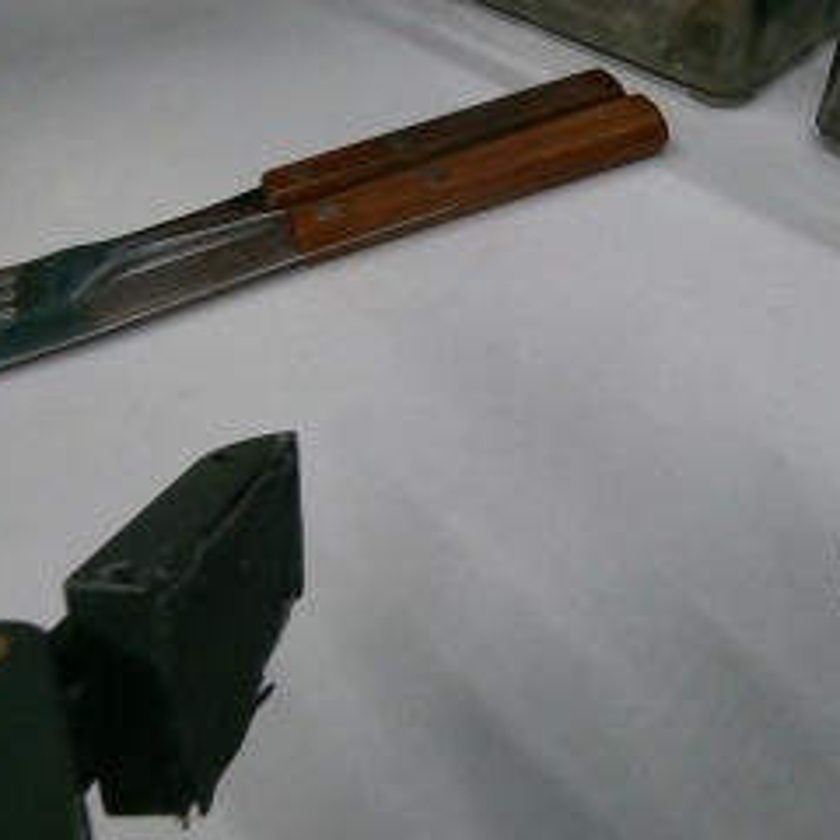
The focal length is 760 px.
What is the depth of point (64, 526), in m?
0.144
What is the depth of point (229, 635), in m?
0.068
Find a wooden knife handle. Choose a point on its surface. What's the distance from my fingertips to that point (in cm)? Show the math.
Where the fingertips would meet: at (559, 478), depth: about 11.2 cm
Wooden knife handle: at (316, 176), depth: about 18.6 cm
Forward = object depth - fingertip depth = 18.6 - 11.2 = 7.4 cm
Right of the fingertips: about -5.4 cm
Down from the fingertips: about -6.9 cm
Distance = sqrt(forward^2 + right^2 + down^2) = sqrt(7.4^2 + (-5.4)^2 + (-6.9)^2) = 11.5 cm
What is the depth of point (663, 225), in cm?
18.1
